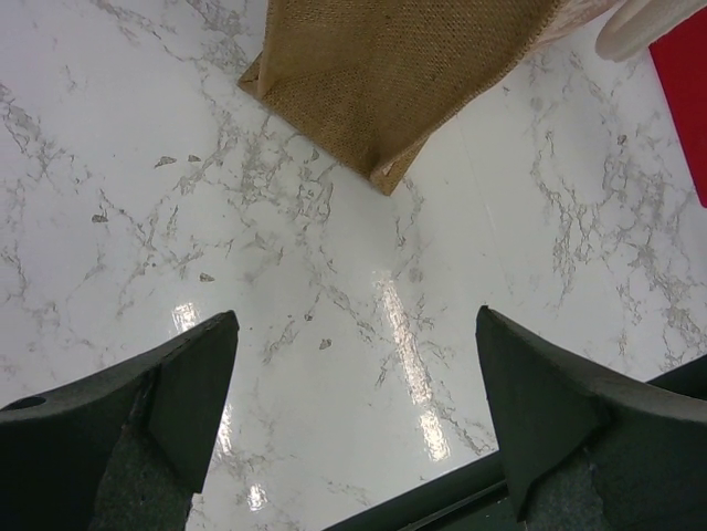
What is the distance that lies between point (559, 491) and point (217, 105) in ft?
1.086

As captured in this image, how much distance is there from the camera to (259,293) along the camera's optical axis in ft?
1.092

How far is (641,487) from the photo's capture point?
0.208ft

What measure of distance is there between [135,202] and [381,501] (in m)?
0.302

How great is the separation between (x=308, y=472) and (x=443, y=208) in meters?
0.240

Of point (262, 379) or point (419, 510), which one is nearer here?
point (262, 379)

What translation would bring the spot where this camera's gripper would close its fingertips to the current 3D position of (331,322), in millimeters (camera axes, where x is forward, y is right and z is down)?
(195, -20, 25)

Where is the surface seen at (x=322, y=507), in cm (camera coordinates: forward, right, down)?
(34.0, -3.0, 18.9)

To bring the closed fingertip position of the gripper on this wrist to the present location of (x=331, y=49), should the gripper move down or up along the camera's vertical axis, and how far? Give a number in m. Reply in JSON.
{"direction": "up", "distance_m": 0.152}

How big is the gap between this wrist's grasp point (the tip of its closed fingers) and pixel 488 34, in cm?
12.1

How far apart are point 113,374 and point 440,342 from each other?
302 millimetres

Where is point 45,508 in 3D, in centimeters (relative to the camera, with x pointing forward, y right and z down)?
(6.2, -4.6, 3.5)

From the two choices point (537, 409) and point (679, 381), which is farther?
point (679, 381)

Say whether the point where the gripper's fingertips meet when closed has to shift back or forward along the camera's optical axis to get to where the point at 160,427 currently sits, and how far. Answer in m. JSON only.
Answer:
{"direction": "back", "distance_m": 0.057}

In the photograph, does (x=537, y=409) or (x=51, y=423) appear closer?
(x=51, y=423)

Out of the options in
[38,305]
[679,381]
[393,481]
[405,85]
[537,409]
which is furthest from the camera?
[679,381]

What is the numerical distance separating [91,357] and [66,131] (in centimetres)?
16.3

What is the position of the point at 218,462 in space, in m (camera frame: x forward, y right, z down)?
(0.323, -0.107, 0.147)

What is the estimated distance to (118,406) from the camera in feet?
0.250

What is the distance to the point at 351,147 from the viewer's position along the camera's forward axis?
0.335m

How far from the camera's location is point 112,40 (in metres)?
0.314

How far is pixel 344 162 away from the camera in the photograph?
34.2 cm

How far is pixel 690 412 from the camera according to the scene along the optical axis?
63 millimetres

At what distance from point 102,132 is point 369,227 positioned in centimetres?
21.0

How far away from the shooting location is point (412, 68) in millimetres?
230

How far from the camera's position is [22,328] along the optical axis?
297mm

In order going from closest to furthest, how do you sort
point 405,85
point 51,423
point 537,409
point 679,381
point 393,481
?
point 51,423
point 537,409
point 405,85
point 393,481
point 679,381
